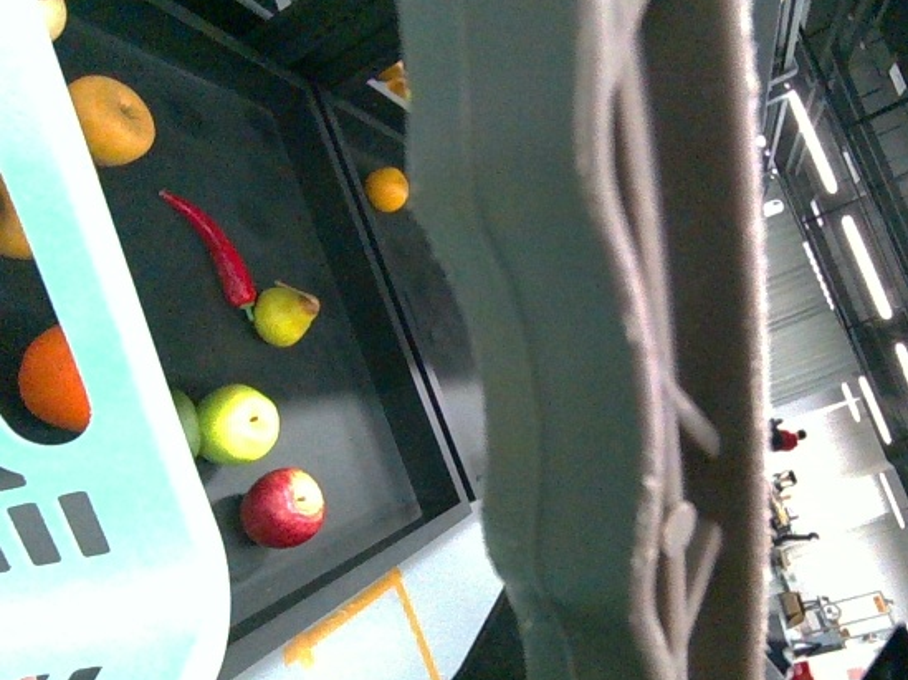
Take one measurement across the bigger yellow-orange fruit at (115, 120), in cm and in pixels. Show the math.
Physical span ≈ 8.1 cm
Edge pixels: (100, 76), (130, 161)
Apparent span = √((130 - 100)² + (161 - 76)²) = 90 px
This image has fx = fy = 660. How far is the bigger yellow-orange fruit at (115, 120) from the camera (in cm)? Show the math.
Distance = focal length · physical span / apparent span = 660 · 8.1 / 90 = 59.4 cm
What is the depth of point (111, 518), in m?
0.210
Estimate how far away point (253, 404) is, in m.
0.649
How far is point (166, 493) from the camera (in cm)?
20.8
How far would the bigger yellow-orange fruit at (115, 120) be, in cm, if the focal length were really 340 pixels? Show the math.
Distance = focal length · physical span / apparent span = 340 · 8.1 / 90 = 30.6 cm
